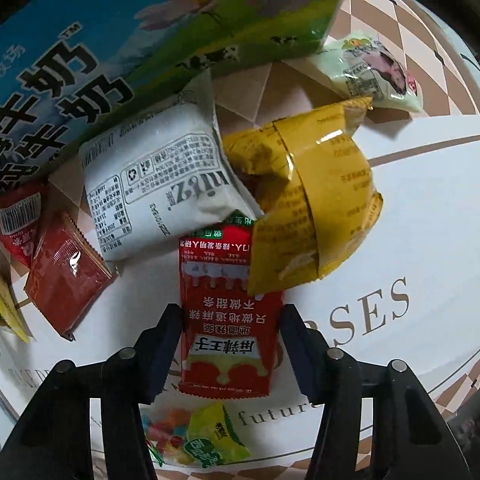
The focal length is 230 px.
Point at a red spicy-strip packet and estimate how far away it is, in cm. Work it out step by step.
Pixel: (228, 325)
Endpoints: (183, 311), (280, 312)
Span in pixels = sqrt((280 - 183)^2 + (312 - 311)^2) = 97 px
Physical span ≈ 5.0 cm
Distance from the camera = focal length * physical span / span in pixels = 230 * 5.0 / 97 = 11.9 cm
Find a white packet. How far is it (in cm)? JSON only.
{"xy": [154, 181], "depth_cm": 9.5}
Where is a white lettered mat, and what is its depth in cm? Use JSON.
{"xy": [416, 240], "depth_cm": 11.3}
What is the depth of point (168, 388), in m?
0.142
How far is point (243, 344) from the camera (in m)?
0.114
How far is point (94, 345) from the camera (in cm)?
14.1
